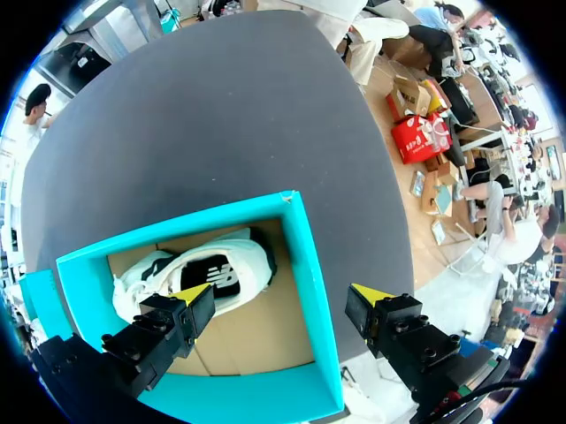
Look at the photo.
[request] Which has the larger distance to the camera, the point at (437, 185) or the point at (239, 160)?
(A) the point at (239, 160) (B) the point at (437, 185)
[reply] B
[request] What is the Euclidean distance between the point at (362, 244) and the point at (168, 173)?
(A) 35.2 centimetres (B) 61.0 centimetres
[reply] A
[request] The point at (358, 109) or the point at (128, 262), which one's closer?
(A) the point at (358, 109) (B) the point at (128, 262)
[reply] B
